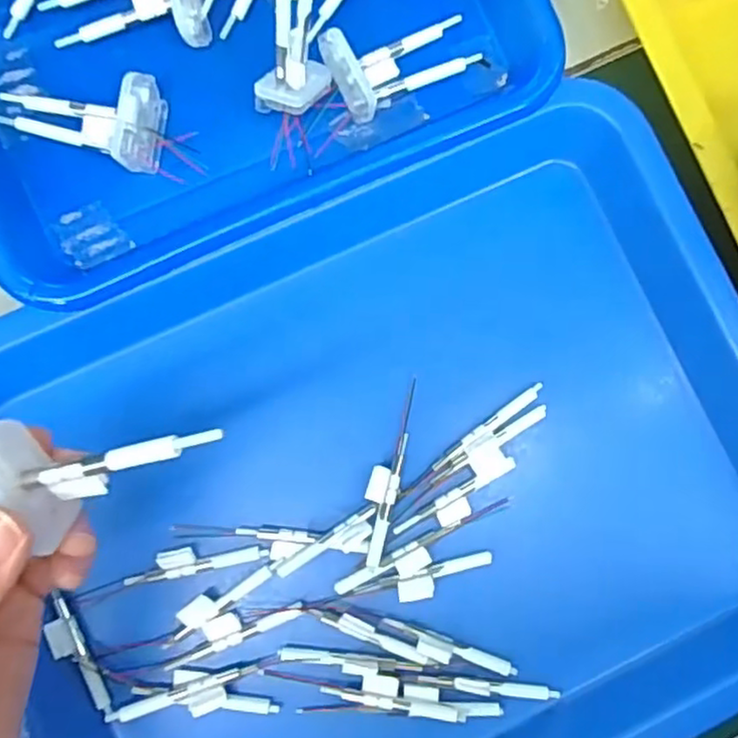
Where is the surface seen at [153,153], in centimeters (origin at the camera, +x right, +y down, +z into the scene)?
(-8.9, -9.0, 29.2)

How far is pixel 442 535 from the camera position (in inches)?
11.20

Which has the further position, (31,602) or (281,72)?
(281,72)

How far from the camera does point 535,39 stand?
283 millimetres

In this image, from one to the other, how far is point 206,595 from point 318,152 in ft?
0.636

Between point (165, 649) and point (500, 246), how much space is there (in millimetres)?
227

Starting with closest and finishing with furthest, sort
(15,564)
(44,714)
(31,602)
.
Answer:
(15,564) < (31,602) < (44,714)

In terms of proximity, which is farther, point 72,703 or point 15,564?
point 72,703

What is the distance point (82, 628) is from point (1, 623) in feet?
0.249

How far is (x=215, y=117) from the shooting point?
0.303 meters

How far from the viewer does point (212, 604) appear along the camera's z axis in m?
0.282

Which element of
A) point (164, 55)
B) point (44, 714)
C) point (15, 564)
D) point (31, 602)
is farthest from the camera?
point (164, 55)

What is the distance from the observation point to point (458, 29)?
301 millimetres

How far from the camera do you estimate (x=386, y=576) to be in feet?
0.927

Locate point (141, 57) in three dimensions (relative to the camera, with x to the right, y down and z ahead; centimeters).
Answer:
(-9.5, -13.2, 29.7)

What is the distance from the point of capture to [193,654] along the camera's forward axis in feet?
0.927

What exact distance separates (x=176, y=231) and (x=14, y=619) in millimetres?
163

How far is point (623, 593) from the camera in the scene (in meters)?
0.283

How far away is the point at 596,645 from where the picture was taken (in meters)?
0.280

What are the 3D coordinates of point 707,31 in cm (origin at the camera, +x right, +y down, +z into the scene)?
(16.1, -15.9, 31.2)

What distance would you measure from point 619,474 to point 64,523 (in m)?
0.221

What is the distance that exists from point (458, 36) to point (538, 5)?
0.037 m

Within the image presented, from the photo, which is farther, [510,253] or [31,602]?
[510,253]
